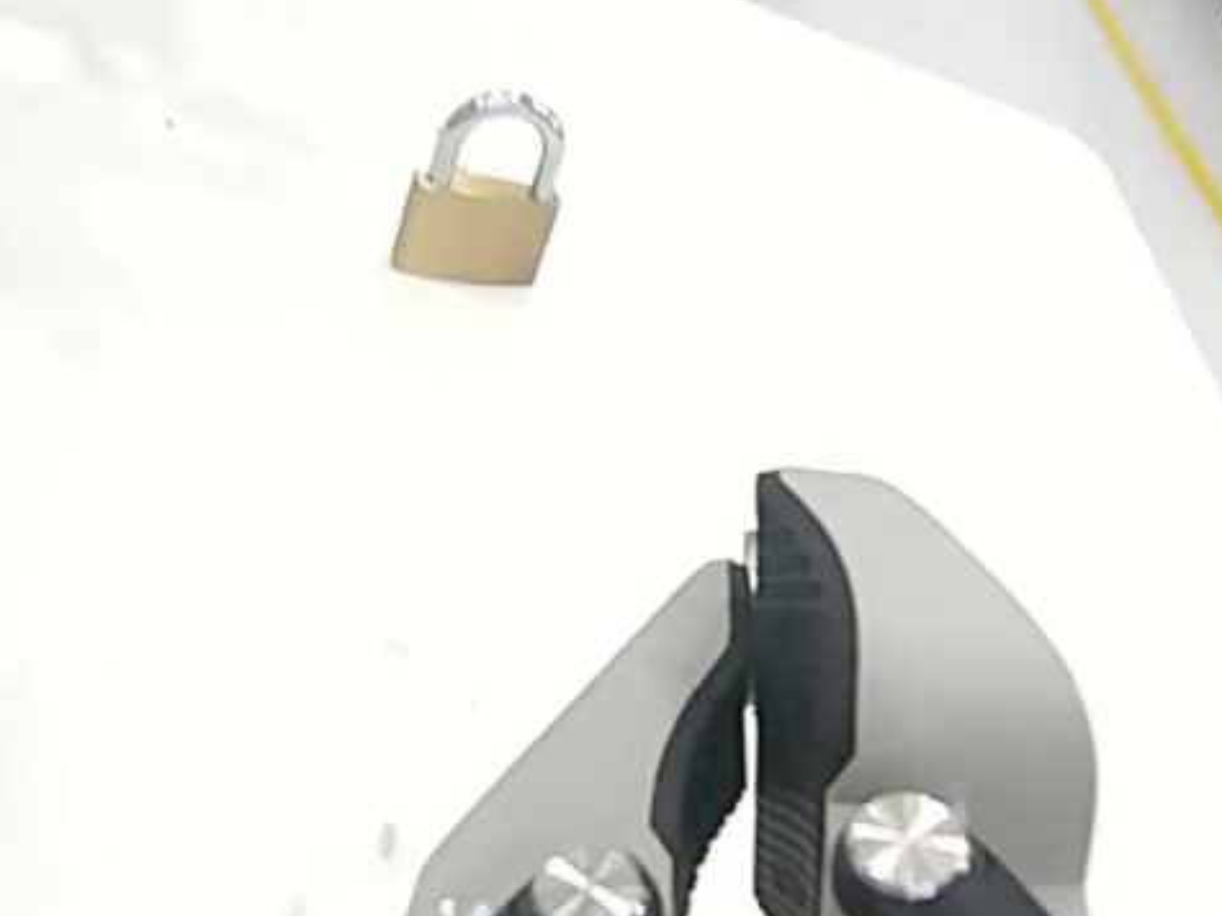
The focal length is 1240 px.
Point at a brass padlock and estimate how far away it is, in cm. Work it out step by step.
Location: (464, 225)
Edges: (419, 172), (557, 206)
Size in the image = √((557 − 419)² + (206 − 172)²) = 142 px
Actual size ≈ 4.1 cm
Distance = focal length × actual size ÷ size in the image = 1240 × 4.1 ÷ 142 = 35.8 cm
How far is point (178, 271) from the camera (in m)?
0.34
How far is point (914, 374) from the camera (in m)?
0.44
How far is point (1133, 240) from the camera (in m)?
0.59
